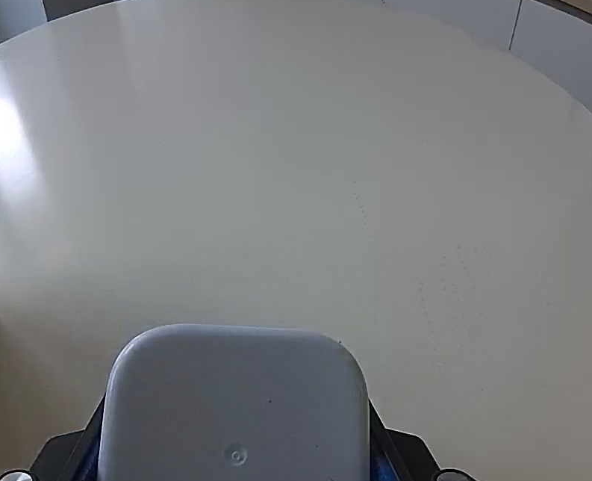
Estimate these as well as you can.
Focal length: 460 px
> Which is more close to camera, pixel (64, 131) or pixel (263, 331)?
pixel (263, 331)
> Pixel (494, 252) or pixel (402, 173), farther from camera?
pixel (402, 173)
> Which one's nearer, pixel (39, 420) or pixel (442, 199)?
pixel (39, 420)
